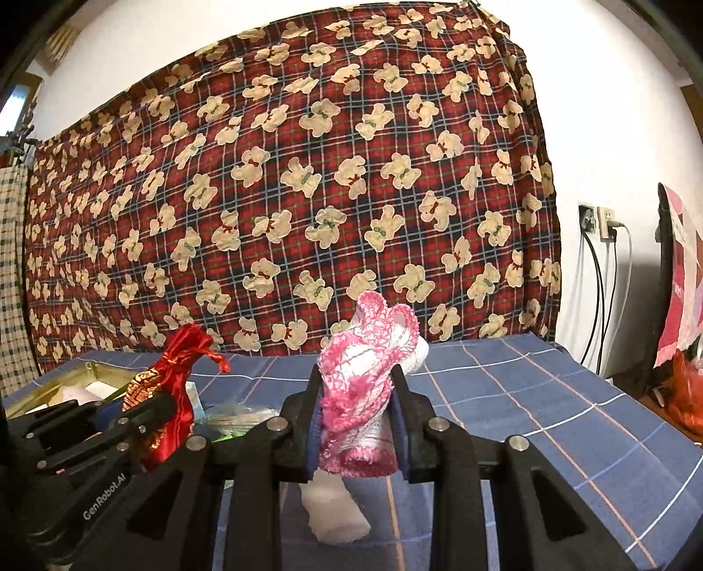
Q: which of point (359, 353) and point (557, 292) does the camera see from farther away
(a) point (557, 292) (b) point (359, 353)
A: a
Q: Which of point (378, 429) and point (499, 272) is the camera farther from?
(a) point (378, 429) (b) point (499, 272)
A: b
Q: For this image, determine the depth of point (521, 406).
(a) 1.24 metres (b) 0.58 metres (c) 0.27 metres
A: c
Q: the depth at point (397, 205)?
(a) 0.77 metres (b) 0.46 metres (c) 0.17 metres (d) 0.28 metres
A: b
